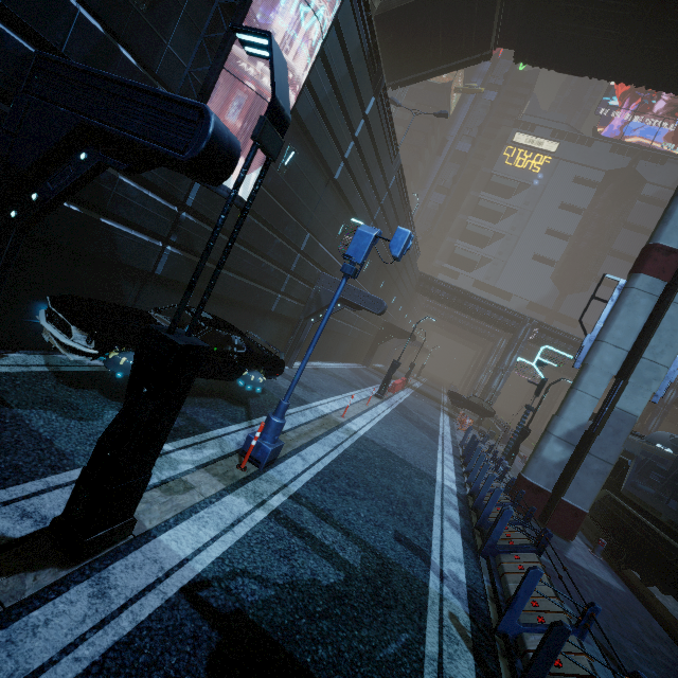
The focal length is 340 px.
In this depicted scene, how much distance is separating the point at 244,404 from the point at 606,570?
12285 millimetres

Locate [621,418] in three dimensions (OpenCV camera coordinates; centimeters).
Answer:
(932, 264, 1119)

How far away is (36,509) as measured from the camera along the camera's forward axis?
12.5 ft

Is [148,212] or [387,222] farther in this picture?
[387,222]

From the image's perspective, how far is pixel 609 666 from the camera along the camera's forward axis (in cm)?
396

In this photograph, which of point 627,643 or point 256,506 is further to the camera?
point 627,643

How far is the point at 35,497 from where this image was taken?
12.9ft

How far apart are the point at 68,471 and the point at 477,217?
86248 mm

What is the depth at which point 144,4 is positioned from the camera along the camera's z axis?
19.6 ft

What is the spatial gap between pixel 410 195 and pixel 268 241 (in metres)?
69.6

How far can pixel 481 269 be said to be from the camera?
249 feet

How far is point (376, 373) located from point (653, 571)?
23.6 m

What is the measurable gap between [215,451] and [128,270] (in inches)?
189

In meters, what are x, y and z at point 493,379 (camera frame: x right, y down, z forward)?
(16.71, 4.42, 36.75)

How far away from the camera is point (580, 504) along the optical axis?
1130 cm

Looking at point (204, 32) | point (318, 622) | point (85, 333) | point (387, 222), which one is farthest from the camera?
point (387, 222)

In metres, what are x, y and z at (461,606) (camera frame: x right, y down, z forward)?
(2.04, 4.45, 5.64)

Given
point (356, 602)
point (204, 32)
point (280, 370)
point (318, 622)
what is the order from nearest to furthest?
point (318, 622), point (356, 602), point (204, 32), point (280, 370)

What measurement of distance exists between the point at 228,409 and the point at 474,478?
9.01 m

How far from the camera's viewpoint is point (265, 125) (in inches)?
130

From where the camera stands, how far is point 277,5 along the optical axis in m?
8.05

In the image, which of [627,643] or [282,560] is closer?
[282,560]

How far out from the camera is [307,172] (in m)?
12.3
